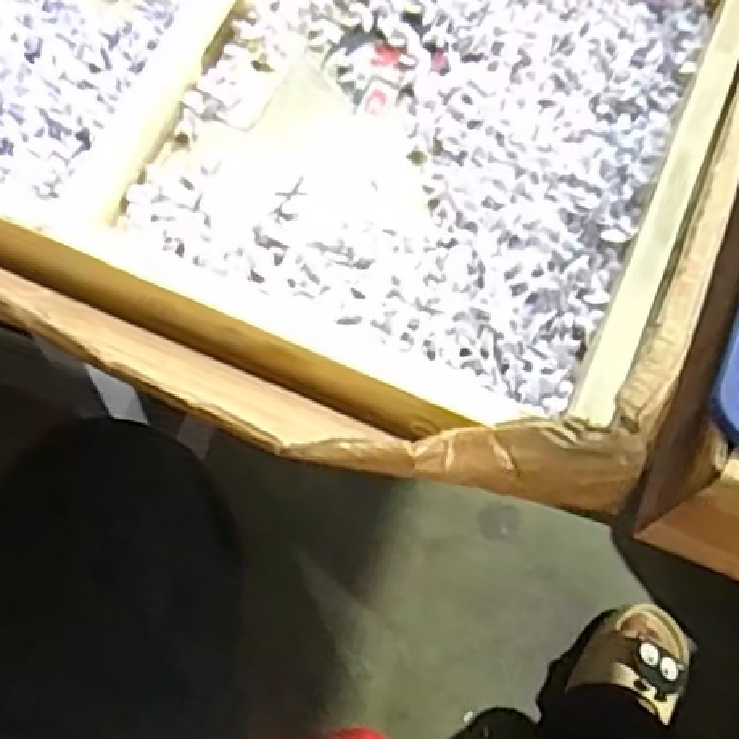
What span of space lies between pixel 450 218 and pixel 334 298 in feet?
0.150

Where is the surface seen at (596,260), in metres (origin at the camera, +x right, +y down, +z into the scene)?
(0.067, -0.032, 0.282)

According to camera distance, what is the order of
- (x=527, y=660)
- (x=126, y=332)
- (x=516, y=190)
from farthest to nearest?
1. (x=527, y=660)
2. (x=516, y=190)
3. (x=126, y=332)

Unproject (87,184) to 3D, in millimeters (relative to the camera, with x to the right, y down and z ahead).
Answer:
(-86, -56, 275)

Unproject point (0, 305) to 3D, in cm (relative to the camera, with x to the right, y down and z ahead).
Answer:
(-10.0, -1.7, 24.2)

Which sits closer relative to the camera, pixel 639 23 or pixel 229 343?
pixel 229 343

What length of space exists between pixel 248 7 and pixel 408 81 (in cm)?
5.9

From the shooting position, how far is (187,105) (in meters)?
0.292

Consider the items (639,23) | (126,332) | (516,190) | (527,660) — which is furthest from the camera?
(527,660)

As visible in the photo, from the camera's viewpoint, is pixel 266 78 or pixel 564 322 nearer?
pixel 564 322

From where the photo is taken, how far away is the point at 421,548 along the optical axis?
1.007m

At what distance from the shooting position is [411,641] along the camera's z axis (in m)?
0.976

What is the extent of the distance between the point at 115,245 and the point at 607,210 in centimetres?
14.7

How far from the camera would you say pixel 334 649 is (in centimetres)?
94.6

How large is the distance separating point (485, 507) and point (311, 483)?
0.673 feet

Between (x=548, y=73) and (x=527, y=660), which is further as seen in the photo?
(x=527, y=660)

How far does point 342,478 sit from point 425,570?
0.457 feet

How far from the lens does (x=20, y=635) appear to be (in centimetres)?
48.7

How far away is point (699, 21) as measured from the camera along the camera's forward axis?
324mm

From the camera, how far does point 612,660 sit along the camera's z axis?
3.061 feet

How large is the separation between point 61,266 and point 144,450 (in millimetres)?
276

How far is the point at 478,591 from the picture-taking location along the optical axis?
3.306 feet

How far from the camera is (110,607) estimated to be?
51.4cm
